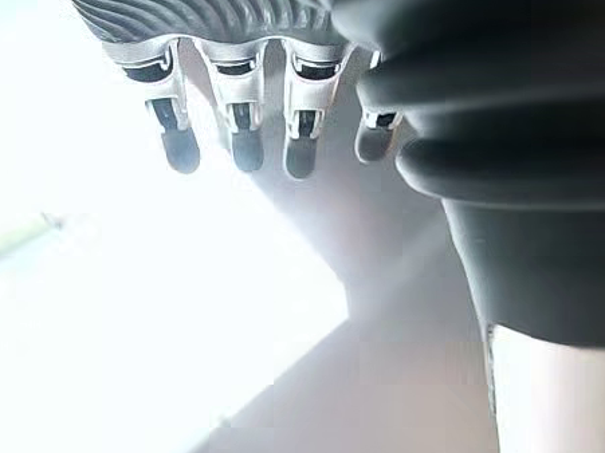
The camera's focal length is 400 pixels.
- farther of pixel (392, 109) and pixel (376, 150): Pixel (376, 150).
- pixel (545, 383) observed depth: 2.9 inches.
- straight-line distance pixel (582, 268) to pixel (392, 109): 1.5 inches.
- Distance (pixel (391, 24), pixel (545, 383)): 2.6 inches.
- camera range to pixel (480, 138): 2.4 inches.
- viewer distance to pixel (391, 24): 2.4 inches.
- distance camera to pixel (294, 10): 3.2 inches.
